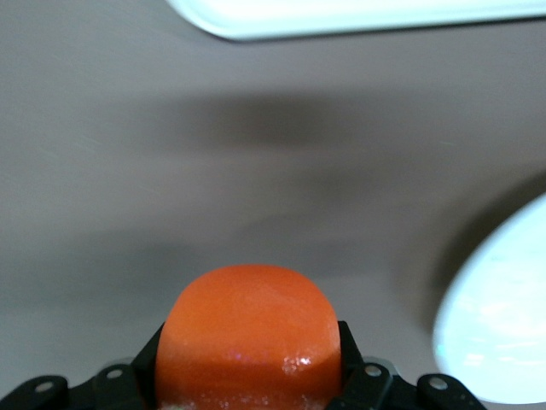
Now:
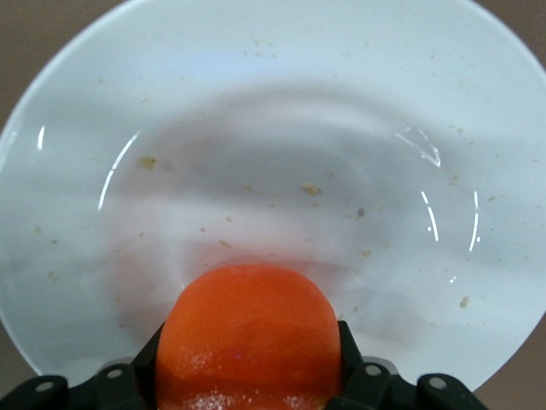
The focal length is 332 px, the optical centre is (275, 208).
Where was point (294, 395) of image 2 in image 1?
moved
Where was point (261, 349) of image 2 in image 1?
moved
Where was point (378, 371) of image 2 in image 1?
on the gripper
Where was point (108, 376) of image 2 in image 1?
on the gripper
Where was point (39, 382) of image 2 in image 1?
on the gripper
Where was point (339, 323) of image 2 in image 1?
on the gripper
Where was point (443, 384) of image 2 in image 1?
on the gripper
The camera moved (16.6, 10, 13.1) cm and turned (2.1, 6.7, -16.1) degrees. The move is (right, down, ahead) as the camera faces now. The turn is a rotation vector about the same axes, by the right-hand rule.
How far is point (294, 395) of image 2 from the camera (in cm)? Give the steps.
Same point in image 1: it moved, so can't triangulate
Depth by eye ~ 10.6 cm
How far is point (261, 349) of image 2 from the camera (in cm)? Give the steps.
Same point in image 1: it moved, so can't triangulate
Depth by eye ~ 10.7 cm
